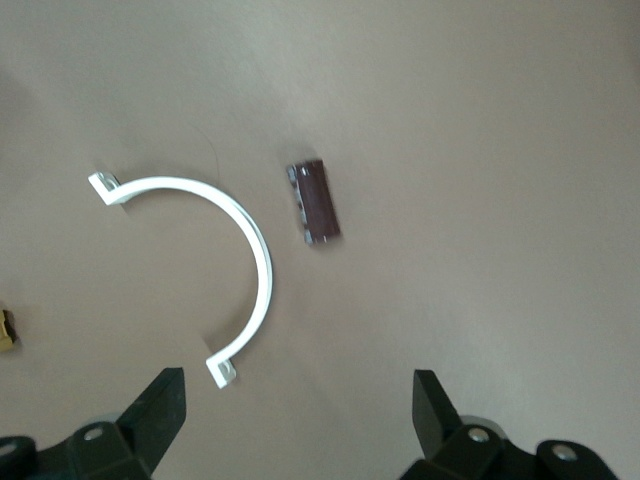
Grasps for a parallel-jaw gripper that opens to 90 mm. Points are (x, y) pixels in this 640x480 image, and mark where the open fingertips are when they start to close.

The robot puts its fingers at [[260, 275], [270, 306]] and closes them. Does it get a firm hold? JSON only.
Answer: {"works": false, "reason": "too_narrow"}

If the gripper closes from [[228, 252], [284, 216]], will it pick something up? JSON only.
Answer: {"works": true}

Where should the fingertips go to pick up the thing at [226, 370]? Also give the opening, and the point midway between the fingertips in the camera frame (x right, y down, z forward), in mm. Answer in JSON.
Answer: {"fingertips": [[239, 238], [269, 221]], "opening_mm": 29, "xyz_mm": [-57, -12, 319]}

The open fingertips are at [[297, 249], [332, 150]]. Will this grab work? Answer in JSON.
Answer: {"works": true}

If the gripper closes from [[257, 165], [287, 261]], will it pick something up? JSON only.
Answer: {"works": false, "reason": "misses"}

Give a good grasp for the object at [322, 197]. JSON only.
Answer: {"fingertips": [[287, 208], [344, 193]]}

